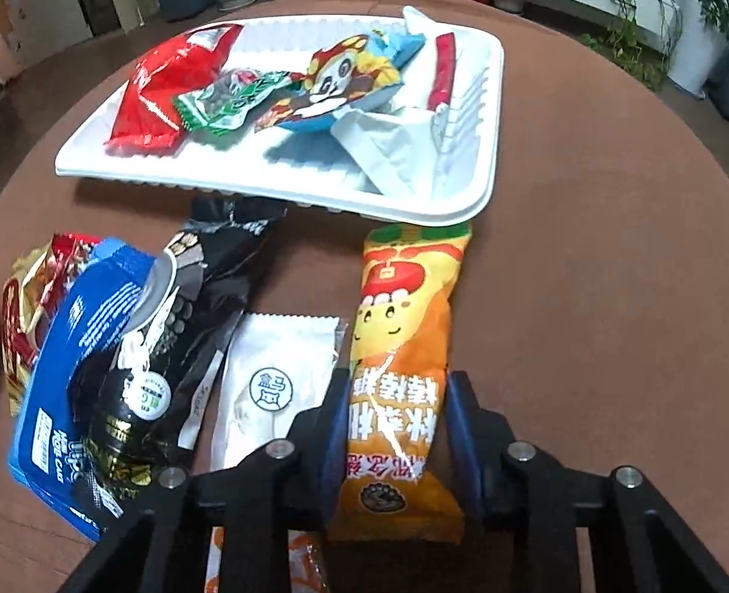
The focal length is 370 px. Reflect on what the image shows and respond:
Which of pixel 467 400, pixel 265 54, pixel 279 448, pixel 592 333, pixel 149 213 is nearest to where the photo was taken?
pixel 279 448

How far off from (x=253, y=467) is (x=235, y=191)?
0.110 metres

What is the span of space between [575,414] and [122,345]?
0.530 feet

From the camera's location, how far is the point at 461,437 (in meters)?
0.088

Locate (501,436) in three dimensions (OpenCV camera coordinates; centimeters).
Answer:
(3.3, 3.5, 8.2)

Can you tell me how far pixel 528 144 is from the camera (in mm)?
181

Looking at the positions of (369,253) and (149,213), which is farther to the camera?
(149,213)

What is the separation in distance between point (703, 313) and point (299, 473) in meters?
0.193

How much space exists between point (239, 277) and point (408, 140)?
8.3 cm

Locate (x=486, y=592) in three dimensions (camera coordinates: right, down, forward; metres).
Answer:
(0.038, 0.101, 0.089)

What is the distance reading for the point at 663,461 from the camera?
0.327 feet

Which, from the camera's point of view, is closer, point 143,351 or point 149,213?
point 143,351

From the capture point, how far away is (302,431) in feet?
0.286

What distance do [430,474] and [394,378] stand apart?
0.032 m

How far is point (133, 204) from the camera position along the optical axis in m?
0.180

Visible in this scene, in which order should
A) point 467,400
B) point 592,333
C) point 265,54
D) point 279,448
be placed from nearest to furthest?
1. point 279,448
2. point 467,400
3. point 592,333
4. point 265,54

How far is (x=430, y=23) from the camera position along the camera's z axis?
0.186 meters

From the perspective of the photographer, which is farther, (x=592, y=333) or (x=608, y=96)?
(x=608, y=96)

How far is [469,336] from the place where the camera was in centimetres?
13.3

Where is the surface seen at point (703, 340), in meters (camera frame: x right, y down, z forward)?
(0.162, 0.023, 0.119)

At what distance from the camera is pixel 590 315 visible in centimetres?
13.2

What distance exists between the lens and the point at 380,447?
97 mm

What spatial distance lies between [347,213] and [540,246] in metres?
0.088
